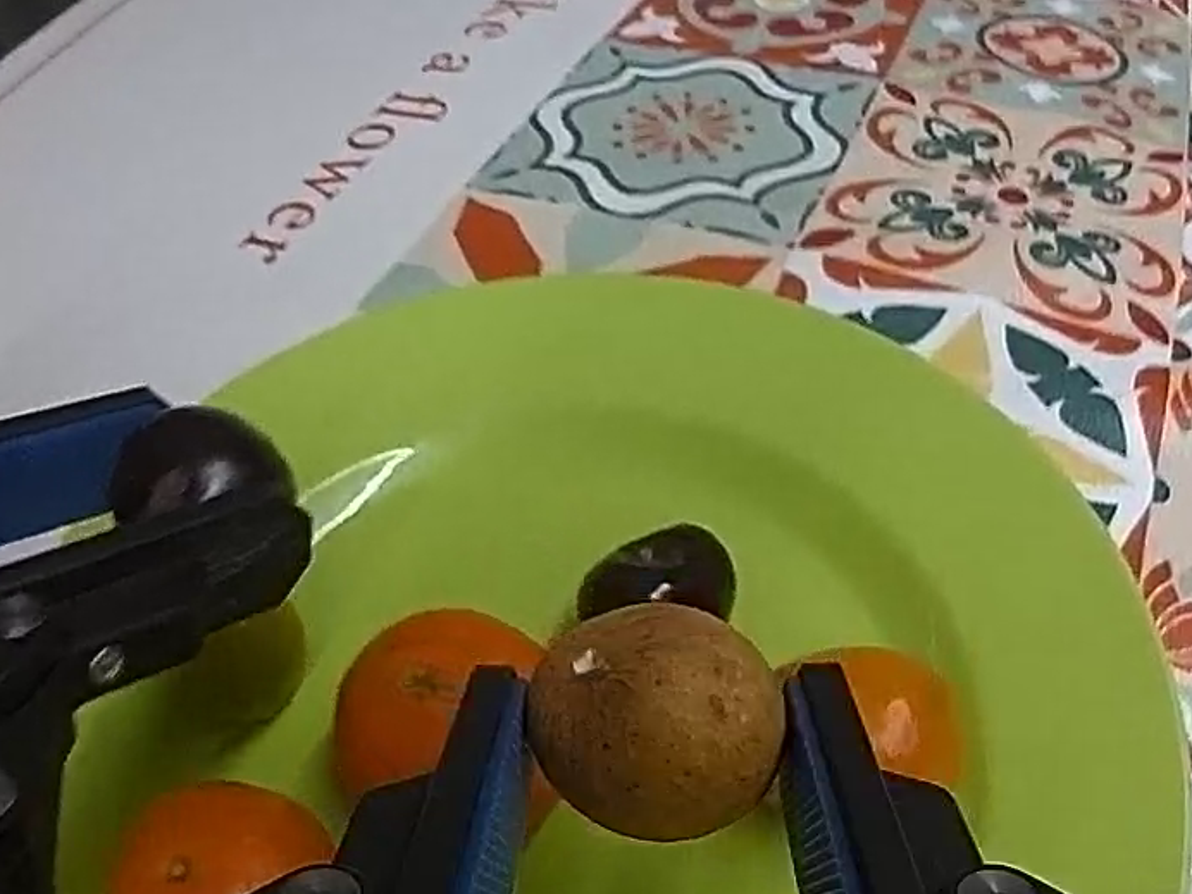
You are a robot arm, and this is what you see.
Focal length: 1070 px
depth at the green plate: 22 cm
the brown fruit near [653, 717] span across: 3 cm
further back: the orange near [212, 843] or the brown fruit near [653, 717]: The orange
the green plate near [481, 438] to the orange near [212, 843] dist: 11 cm
